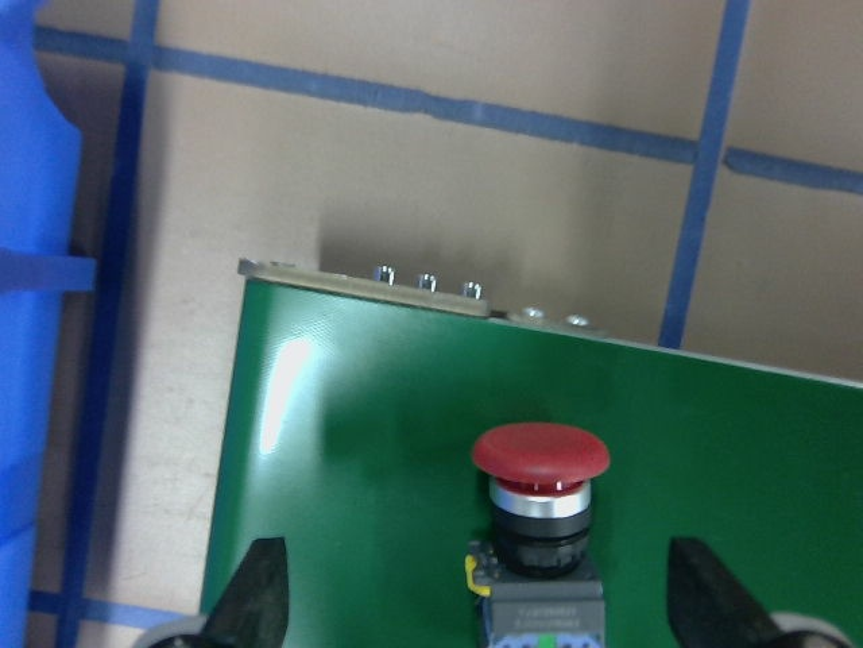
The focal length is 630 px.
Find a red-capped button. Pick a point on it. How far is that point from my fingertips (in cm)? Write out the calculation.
Where the fingertips would meet: at (483, 551), depth ≈ 16.0 cm
Red-capped button: at (540, 466), depth ≈ 18.9 cm
Ahead = object depth - fingertip depth = 18.9 - 16.0 = 2.9 cm
Right of the fingertips ≈ 1.9 cm
Down from the fingertips ≈ -1.5 cm
Total distance = √(ahead² + right² + down²) = √(2.9² + 1.9² + (-1.5)²) = 3.8 cm
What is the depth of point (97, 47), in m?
0.26
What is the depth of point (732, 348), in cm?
27.1
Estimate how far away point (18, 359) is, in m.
0.24
